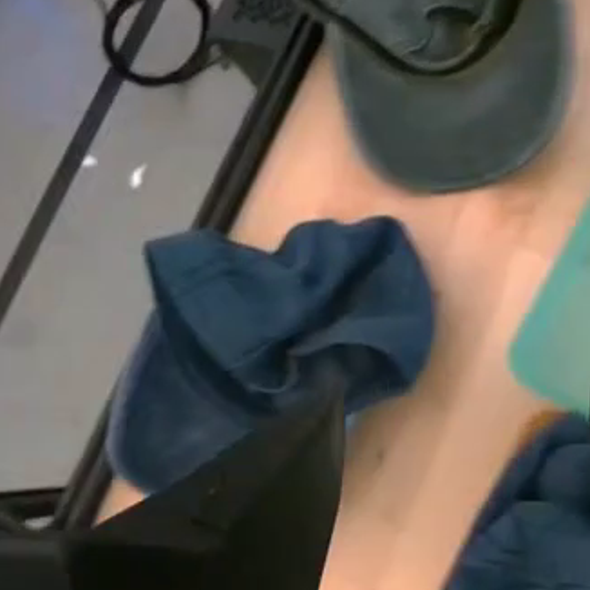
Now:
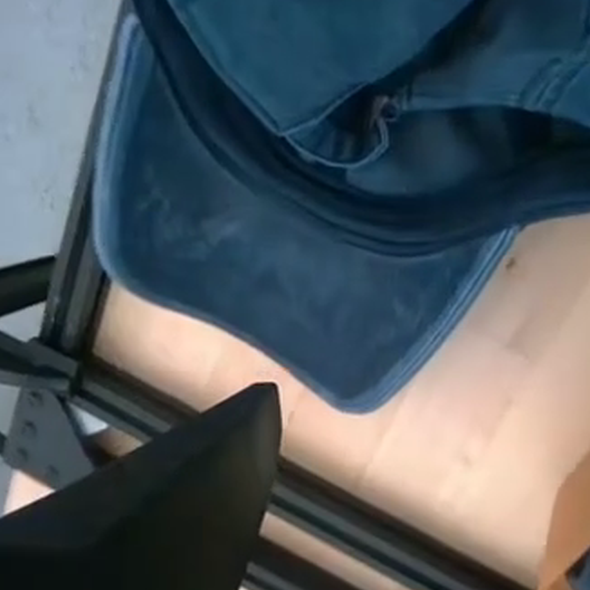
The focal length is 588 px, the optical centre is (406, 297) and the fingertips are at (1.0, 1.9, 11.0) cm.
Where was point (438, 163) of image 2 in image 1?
[329, 387]
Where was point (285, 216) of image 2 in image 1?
[234, 426]
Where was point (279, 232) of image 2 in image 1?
[229, 437]
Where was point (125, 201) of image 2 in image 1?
[131, 415]
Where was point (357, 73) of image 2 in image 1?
[267, 330]
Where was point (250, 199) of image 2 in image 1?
[213, 414]
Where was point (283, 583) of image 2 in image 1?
out of view
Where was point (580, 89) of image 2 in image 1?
[379, 331]
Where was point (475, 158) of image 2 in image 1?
[348, 381]
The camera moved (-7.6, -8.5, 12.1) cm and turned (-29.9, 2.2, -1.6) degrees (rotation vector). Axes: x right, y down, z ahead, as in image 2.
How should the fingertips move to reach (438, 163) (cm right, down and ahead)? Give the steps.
Match in image 1: (329, 387)
Lens distortion: small
Corrected for the turn = (329, 387) rotated by (29.9, -2.2, 1.6) degrees = (302, 66)
Shift in x = 302 - 438 = -136 px
Pixels from centre = 302 - 406 = -104 px
Depth = (focal length · move right - pixels from centre · move ahead) / shift = (588 · (-7.6) - (-104) · 12.1) / (-136) = (-4468.8 - (-1258.4)) / (-136) = -3210.4 / (-136) = 23.6 cm
Right of the camera = (x - centre x) · depth / focal length = (438 - 406) · 23.6 / 588 = 1.3 cm
Down from the camera = (y - centre y) · depth / focal length = (163 - 297) · 23.6 / 588 = -5.4 cm
Offset = (right, down, depth) - fingertips = (1.3, -5.4, 23.6) - (1.0, 1.9, 11.0) = (0.3, -7.3, 12.6) cm
Between the fingers? no
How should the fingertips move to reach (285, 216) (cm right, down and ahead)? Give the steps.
Match in image 1: (234, 426)
Lens distortion: small
Corrected for the turn = (234, 426) rotated by (29.9, -2.2, 1.6) degrees = (205, 105)
Shift in y = 105 - 216 = -111 px
Pixels from centre = 105 - 297 = -192 px
Depth = (focal length · move down - pixels from centre · move ahead) / shift = (588 · (-8.5) - (-192) · 12.1) / (-111) = (-4998 - (-2323.2)) / (-111) = -2674.8 / (-111) = 24.1 cm
Right of the camera = (x - centre x) · depth / focal length = (285 - 406) · 24.1 / 588 = -5.0 cm
Down from the camera = (y - centre y) · depth / focal length = (216 - 297) · 24.1 / 588 = -3.3 cm
Offset = (right, down, depth) - fingertips = (-5.0, -3.3, 24.1) - (1.0, 1.9, 11.0) = (-6.0, -5.2, 13.1) cm
Between the fingers? no
